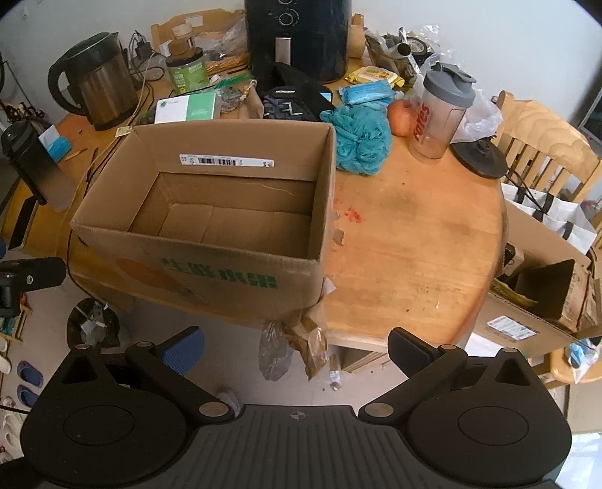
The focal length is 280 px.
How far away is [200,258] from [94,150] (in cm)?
57.8

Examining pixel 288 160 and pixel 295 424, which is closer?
pixel 295 424

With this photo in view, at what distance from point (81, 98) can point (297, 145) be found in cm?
62.6

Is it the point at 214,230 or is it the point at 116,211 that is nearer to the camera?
the point at 116,211

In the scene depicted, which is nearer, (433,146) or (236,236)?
(236,236)

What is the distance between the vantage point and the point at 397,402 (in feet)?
0.209

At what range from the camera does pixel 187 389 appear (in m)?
0.068

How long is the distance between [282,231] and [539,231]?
0.581 m

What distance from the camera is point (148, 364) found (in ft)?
0.260

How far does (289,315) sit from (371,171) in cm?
26.5

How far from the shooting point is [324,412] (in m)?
0.061

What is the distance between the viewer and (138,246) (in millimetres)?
218

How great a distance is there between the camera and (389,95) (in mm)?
511

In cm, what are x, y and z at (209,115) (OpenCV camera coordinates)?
(-16.1, -26.6, 44.9)

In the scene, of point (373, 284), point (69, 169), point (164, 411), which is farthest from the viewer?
point (69, 169)

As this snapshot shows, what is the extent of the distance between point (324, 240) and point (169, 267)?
146 millimetres

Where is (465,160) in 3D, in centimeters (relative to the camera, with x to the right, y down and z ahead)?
(32.9, -19.8, 45.6)

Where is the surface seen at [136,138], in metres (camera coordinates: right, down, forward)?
(-0.203, -0.155, 0.290)

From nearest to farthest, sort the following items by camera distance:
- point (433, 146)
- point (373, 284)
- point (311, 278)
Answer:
point (311, 278)
point (373, 284)
point (433, 146)

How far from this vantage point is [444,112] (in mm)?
357

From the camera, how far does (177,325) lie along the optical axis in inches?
41.91

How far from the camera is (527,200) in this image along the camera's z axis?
21.84 inches

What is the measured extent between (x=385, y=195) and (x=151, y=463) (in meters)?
0.449
